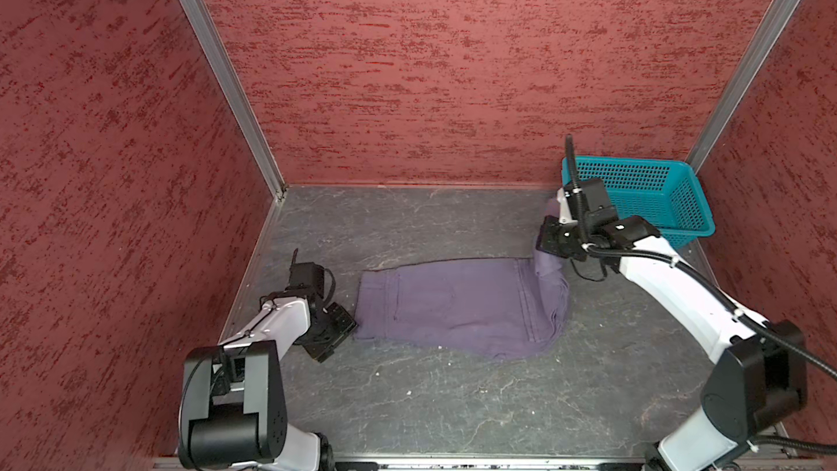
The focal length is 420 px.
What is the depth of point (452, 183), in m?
1.275
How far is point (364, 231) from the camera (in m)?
1.141
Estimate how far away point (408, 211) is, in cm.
118.6
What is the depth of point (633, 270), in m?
0.588
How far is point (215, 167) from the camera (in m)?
0.963
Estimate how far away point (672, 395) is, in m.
0.866
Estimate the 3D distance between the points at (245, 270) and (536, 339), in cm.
77.2
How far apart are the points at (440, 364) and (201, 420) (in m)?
0.520
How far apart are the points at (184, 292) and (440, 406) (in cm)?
56.9
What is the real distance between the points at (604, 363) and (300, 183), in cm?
97.4
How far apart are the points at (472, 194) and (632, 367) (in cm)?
61.5
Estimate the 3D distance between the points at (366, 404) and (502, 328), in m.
0.328
